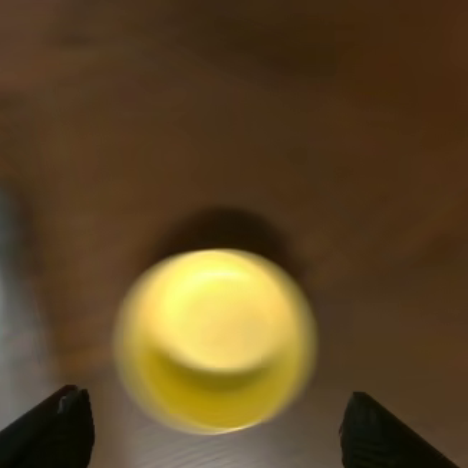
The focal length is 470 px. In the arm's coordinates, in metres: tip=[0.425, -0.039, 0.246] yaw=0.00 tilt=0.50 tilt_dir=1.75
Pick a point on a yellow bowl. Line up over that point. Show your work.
Yellow bowl: pixel (213, 338)
Where the gripper would land: (245, 323)
Gap right in the image ≈ -0.024 m
Gap up in the image ≈ -0.011 m
Image right, in the arm's axes = (cos(yaw), sin(yaw)) = (cos(0.00), sin(0.00)) = (1.000, 0.000)
Image up, in the arm's axes = (-sin(yaw), cos(yaw)) = (0.000, 1.000)
Move = gap right * image right + gap up * image up = -0.024 * (1.000, 0.000) + (-0.011) * (0.000, 1.000) = (-0.024, -0.011) m
Target = tip + move = (0.425, -0.039) + (-0.024, -0.011) = (0.401, -0.050) m
Length of the move = sqrt((-0.024)^2 + (-0.011)^2) = 0.026 m
Already lined up (within 0.02 m)? 0.026 >= 0.02, so no
